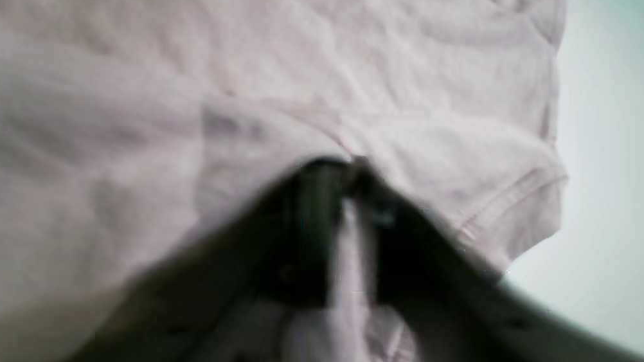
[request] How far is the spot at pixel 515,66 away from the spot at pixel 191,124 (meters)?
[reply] 0.147 meters
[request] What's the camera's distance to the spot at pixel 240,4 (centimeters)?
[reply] 12.0 centimeters
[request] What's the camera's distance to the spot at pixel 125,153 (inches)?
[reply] 4.1 inches
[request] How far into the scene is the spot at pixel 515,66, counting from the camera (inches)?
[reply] 6.4 inches
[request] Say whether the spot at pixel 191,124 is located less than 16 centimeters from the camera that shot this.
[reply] Yes
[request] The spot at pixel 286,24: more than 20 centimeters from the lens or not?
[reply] No
